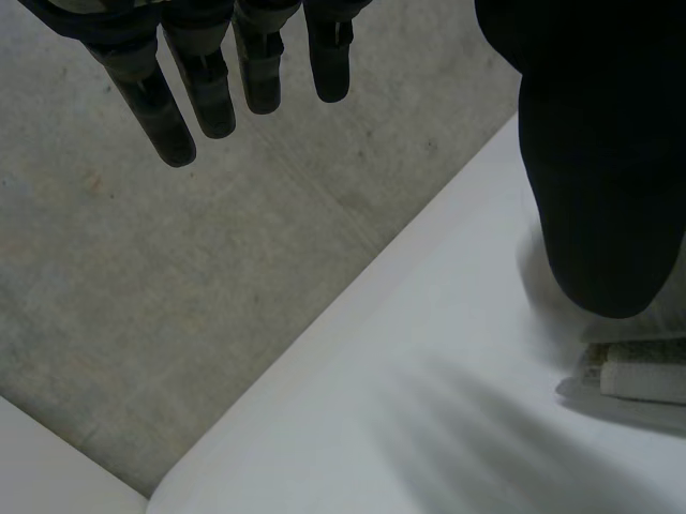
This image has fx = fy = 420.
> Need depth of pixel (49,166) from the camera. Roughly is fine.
roughly 24 inches
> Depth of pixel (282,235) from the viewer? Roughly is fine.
roughly 28 inches
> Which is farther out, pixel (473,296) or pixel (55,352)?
pixel (55,352)
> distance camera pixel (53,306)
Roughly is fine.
roughly 25 inches
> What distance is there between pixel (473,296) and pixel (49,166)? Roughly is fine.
roughly 24 inches
